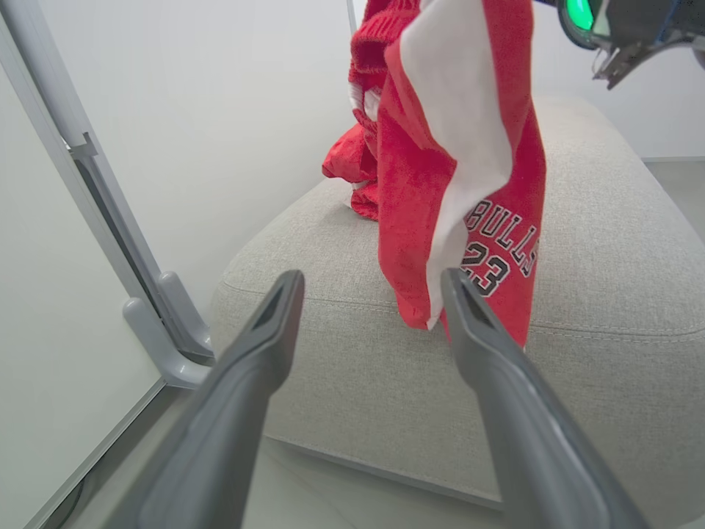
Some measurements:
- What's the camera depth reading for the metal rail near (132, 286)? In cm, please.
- 62.9 centimeters.
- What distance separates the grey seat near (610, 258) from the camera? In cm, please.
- 29.0 centimeters.
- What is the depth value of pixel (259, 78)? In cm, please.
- 88.0 centimeters.
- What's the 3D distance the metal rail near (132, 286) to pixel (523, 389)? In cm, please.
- 69.3 centimeters.
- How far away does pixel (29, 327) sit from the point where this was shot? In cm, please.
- 49.4 centimeters.
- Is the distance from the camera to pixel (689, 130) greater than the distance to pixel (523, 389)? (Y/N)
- Y.
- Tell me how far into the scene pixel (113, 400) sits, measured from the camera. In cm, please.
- 60.6 centimeters.
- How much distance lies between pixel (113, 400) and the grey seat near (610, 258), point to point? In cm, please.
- 72.3 centimeters.
